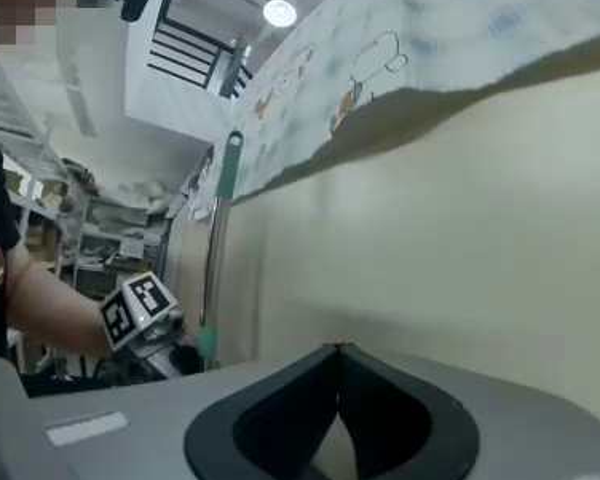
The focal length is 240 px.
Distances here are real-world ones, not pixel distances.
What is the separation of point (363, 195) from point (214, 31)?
426.2 centimetres

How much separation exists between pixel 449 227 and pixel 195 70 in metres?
3.456

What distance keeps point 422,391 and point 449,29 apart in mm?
259

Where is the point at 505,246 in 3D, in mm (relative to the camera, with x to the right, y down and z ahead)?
(132, 6, 122)

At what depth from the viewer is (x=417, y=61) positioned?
0.161m

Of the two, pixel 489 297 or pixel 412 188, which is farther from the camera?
pixel 412 188

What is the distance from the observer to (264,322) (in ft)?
1.273

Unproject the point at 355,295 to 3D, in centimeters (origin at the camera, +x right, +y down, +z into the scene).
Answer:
(5.4, 5.6, 23.1)

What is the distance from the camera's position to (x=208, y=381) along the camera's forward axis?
0.247ft

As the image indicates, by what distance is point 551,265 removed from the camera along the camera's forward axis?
0.096 meters

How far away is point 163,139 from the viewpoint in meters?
2.463

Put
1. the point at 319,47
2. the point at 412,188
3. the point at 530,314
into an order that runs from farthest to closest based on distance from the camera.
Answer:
the point at 319,47, the point at 412,188, the point at 530,314

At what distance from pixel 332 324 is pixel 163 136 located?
293.1 centimetres

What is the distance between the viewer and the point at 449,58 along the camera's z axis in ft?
0.466

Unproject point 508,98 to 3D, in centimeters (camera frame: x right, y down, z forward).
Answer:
(15.1, -10.6, 12.1)

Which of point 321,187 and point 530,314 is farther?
point 321,187

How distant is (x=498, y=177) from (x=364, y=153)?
0.478 feet

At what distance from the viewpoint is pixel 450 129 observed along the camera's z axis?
16.3cm

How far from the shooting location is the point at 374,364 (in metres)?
0.084

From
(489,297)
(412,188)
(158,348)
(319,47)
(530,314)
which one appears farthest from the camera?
(319,47)

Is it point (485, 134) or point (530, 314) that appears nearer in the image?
point (530, 314)

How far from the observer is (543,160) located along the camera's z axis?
4.03 inches

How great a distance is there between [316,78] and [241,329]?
473 millimetres
